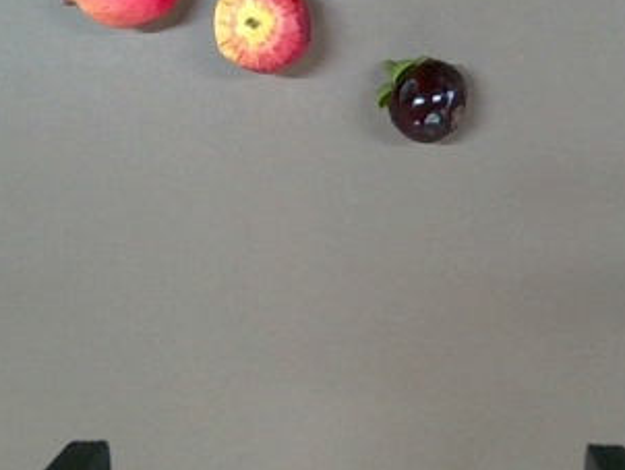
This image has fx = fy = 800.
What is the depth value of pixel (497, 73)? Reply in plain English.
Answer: 60.1cm from the camera.
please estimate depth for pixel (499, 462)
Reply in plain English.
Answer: 66.7cm from the camera.
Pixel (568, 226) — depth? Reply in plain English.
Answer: 61.6cm from the camera.
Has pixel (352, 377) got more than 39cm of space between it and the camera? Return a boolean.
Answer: true
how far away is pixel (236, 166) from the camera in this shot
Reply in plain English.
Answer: 64.9cm, roughly.
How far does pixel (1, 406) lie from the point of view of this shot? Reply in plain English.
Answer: Estimated at 72.7cm.
